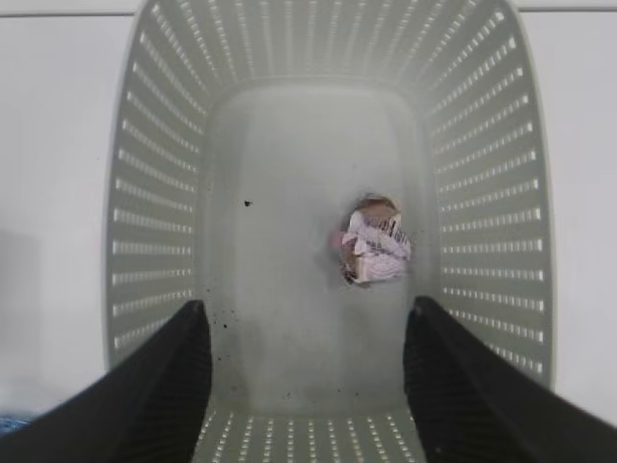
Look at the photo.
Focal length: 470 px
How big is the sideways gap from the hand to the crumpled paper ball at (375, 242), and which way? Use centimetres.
Right 3.7 centimetres
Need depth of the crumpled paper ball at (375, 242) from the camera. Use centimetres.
23.7 centimetres
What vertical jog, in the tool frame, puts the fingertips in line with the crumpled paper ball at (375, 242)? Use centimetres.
Down 3.8 centimetres
